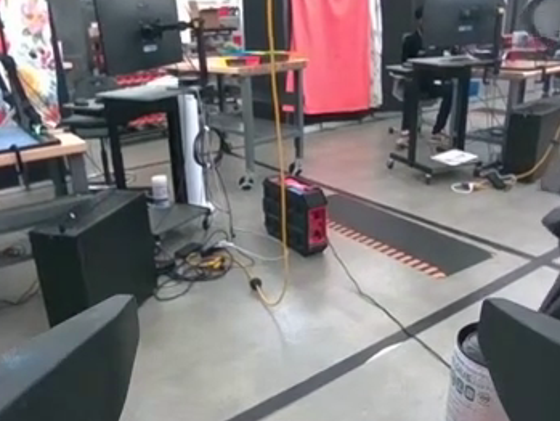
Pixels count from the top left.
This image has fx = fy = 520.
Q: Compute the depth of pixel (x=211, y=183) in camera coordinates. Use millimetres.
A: Close to 3968 millimetres.
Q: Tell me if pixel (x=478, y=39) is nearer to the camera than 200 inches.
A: Yes
